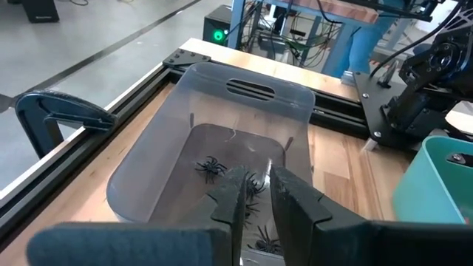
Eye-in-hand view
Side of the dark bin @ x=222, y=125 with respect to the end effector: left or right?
Easy: left.
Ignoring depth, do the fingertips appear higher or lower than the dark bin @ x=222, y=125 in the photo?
In the photo, the fingertips appear lower than the dark bin @ x=222, y=125.
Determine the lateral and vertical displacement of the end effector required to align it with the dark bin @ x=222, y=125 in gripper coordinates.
Go 3 cm left and 4 cm down.
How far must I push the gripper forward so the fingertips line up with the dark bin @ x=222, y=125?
About 21 cm, forward only.
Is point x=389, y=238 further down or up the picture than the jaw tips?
Point x=389, y=238 is further down in the picture.
